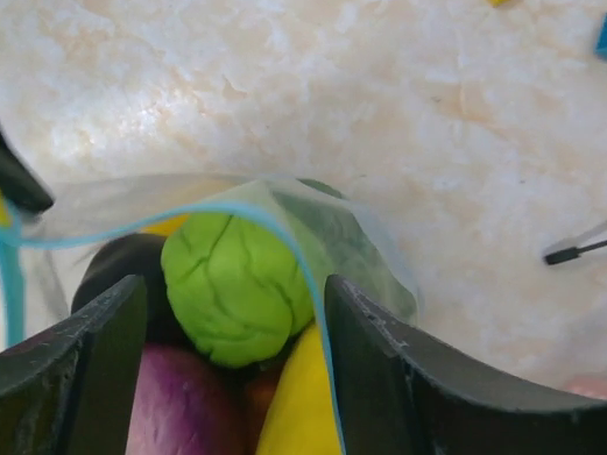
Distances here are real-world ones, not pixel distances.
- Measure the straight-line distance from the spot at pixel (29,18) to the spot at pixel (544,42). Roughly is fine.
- Roughly 42 centimetres.
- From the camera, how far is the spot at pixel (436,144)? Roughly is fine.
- Roughly 39 centimetres.
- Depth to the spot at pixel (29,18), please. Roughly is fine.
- Roughly 41 centimetres.
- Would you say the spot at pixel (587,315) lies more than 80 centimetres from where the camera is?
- No.
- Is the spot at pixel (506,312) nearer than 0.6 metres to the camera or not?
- Yes.
